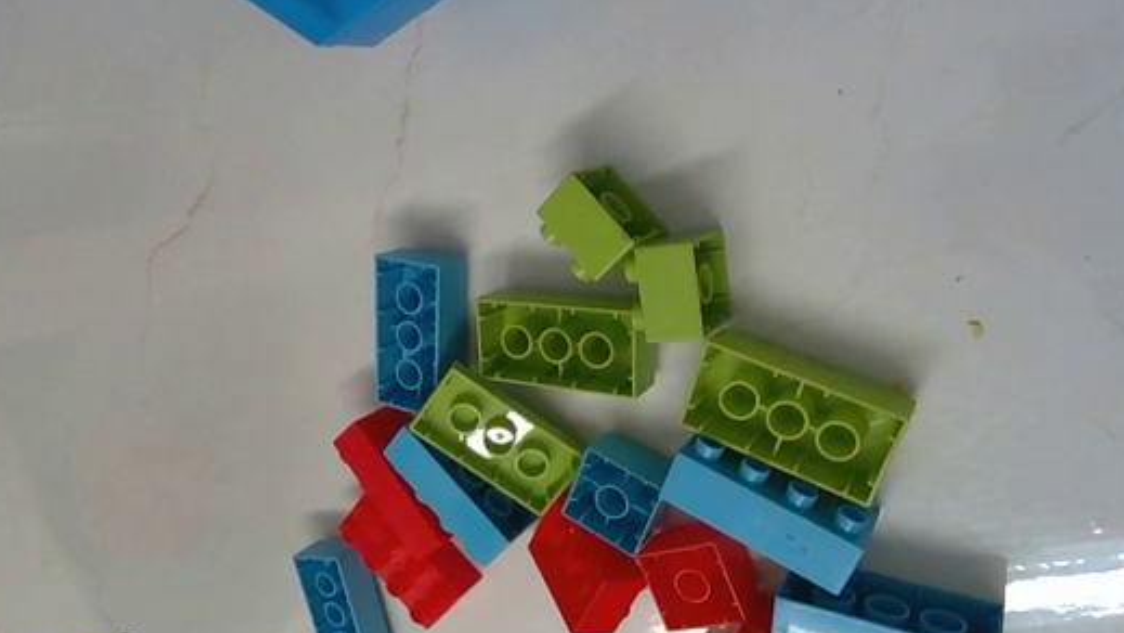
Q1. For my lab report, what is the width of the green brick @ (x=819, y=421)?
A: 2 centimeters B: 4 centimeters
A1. B

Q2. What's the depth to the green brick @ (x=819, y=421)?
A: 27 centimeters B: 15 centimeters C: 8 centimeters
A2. A

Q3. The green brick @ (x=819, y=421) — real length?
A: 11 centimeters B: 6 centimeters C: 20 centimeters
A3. B

